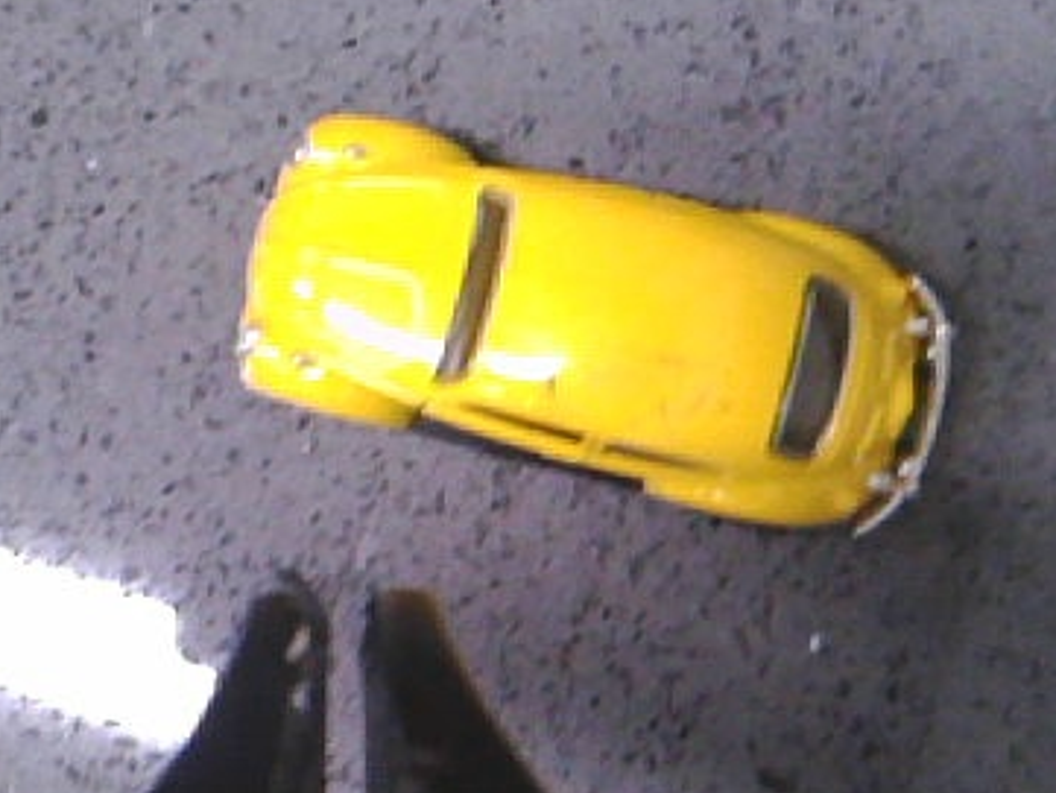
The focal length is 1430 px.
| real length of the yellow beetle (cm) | 10.9 |
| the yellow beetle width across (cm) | 4.2 |
